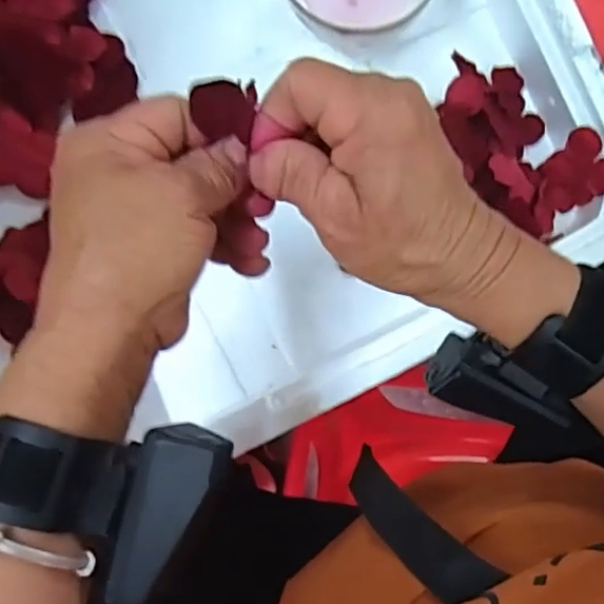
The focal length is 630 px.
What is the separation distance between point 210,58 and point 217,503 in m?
0.34

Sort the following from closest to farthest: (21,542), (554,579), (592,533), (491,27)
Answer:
1. (554,579)
2. (21,542)
3. (592,533)
4. (491,27)

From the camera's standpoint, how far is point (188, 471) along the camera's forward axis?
23.4cm

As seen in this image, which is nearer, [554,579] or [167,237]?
[554,579]

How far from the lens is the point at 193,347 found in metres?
0.46

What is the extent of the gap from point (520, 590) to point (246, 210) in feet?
0.64

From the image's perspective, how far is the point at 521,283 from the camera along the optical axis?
24.8 centimetres

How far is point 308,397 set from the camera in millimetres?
416

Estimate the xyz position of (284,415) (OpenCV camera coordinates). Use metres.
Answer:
(-0.011, 0.077, 0.415)

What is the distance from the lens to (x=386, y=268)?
0.25 m

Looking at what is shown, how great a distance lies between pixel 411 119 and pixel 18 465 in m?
0.18

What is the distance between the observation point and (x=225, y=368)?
1.526 feet

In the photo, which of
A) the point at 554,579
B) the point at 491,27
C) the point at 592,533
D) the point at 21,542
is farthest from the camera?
the point at 491,27

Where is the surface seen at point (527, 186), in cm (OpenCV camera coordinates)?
(15.9, -7.9, 44.1)

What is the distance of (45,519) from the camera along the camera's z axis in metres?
0.22

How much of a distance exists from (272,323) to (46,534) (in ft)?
0.85

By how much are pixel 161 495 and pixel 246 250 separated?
0.394 ft

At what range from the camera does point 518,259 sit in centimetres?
25.1

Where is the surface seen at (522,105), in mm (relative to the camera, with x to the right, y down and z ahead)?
(168, -146, 483)

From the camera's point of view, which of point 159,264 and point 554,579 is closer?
point 554,579

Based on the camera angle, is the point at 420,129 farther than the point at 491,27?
No

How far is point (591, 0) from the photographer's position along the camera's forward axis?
1.756ft

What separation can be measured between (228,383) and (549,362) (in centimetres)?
26.5
